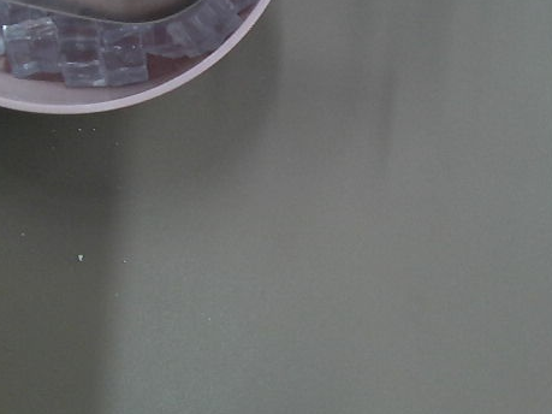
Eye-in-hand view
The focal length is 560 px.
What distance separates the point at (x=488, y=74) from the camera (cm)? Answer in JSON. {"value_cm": 33.6}
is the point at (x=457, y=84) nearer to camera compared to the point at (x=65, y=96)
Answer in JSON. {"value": false}
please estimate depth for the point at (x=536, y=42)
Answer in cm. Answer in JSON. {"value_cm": 33.6}
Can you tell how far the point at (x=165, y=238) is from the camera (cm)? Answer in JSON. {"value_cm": 33.2}
